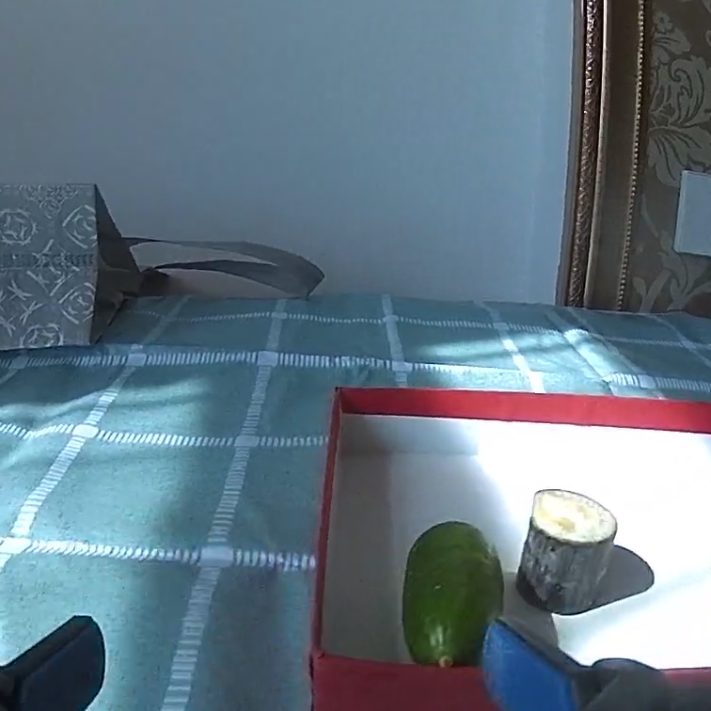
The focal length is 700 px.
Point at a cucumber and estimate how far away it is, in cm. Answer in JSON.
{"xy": [455, 582], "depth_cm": 20.1}
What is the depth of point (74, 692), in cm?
11.8
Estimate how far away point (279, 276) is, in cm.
58.5
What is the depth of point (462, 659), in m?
0.18
